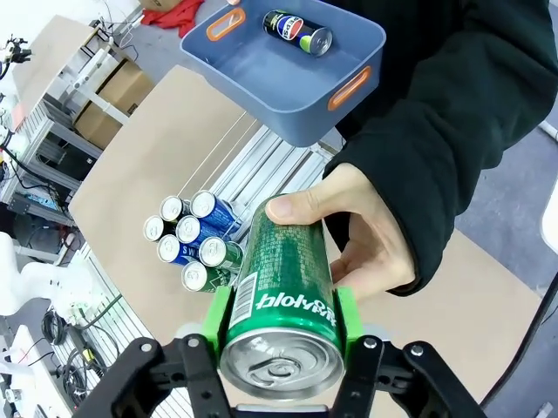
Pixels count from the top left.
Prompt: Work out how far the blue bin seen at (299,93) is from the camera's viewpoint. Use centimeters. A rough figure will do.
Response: 44 centimeters

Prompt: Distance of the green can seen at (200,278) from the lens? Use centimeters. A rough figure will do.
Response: 51 centimeters

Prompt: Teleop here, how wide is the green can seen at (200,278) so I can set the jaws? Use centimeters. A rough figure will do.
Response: 4 centimeters

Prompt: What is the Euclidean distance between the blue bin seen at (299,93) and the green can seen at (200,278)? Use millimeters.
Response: 338 millimeters

